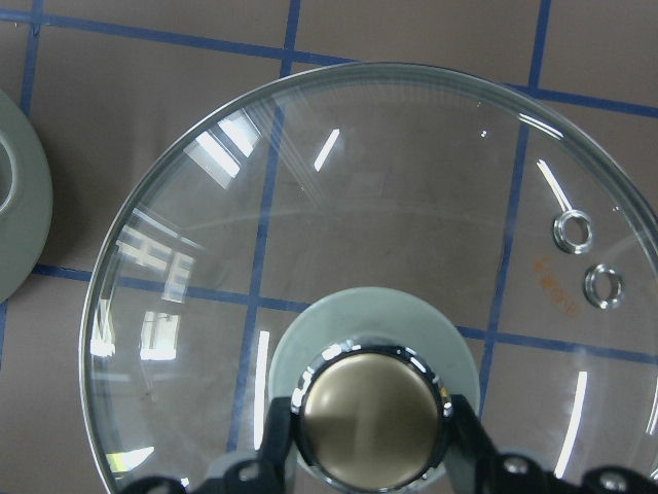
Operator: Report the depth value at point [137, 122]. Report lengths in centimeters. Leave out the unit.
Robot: 45.3
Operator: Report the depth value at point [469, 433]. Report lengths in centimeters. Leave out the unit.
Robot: 12.9
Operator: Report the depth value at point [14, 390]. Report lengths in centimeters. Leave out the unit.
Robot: 46.9
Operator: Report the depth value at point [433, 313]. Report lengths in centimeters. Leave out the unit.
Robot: 16.2
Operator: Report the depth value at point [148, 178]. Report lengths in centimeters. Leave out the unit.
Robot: 20.1
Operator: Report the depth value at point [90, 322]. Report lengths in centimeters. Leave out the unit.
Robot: 19.9
